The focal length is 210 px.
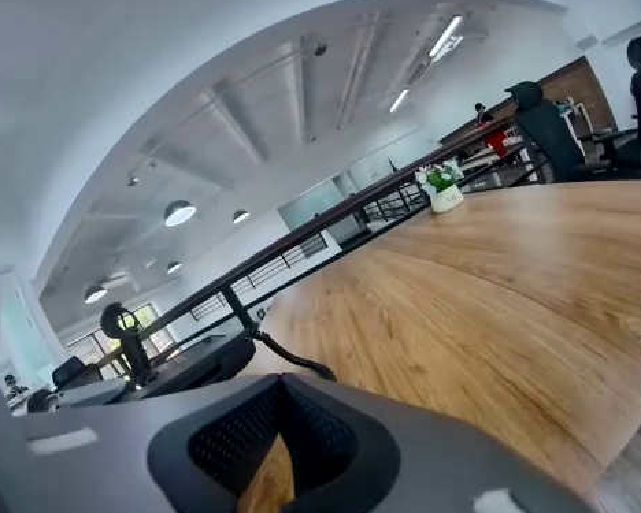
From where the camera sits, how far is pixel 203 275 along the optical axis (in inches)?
221.89

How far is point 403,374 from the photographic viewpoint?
0.236 m

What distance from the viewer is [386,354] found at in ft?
0.922

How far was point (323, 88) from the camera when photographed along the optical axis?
3782 mm

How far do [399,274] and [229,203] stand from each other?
6.016 metres

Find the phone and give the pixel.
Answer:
[189,367]

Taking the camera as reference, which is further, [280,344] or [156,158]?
[156,158]

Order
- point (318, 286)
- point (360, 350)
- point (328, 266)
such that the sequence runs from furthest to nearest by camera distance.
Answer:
point (328, 266) → point (318, 286) → point (360, 350)

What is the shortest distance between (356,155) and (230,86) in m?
4.104

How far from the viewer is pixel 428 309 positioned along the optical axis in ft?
1.075

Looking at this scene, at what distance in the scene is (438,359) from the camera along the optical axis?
23.0 centimetres

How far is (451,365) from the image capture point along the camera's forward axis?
0.211m

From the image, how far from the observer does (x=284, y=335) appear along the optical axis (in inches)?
19.65

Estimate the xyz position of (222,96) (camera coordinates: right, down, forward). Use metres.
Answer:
(-1.404, -2.556, 2.579)

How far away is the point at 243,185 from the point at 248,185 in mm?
160

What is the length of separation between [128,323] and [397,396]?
116.9cm

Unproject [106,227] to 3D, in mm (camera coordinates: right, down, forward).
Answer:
(-4080, -663, 2715)

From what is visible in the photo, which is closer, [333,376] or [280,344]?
[333,376]
